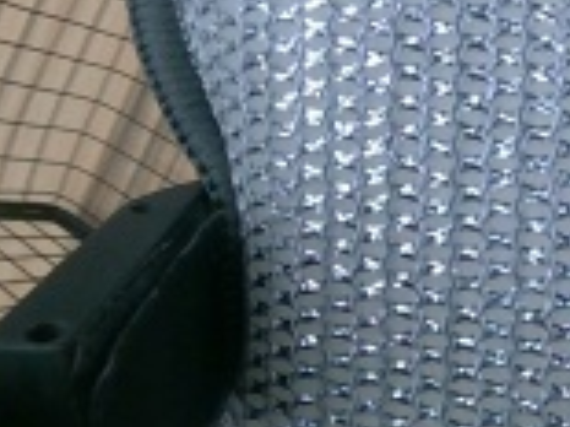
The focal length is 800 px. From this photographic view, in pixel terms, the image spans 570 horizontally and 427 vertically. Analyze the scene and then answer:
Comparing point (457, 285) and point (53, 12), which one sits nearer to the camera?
point (457, 285)

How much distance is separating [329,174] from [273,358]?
0.82 inches

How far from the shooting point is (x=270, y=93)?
8.1 centimetres

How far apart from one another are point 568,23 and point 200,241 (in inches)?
1.66

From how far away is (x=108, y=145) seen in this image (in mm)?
334

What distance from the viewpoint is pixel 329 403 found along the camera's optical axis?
0.278ft

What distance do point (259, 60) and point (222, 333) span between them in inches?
1.14

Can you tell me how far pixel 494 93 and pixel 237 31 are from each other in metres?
0.027

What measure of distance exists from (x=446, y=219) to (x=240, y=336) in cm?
2.6

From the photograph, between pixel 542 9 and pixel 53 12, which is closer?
pixel 542 9

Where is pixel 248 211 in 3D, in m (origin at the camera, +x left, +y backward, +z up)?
(0.003, -0.085, 0.000)

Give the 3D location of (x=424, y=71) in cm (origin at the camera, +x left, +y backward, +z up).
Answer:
(-1.4, -7.7, 1.4)

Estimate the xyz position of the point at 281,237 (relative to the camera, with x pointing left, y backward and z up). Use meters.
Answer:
(0.000, -0.084, -0.002)

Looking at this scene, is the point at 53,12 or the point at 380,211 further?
the point at 53,12

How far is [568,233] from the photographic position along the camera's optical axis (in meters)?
0.076

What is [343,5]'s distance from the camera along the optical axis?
78mm

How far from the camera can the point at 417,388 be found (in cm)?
8.2

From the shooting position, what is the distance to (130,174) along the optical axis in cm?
32.8

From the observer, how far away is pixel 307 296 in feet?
0.276

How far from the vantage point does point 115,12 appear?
33.4 cm
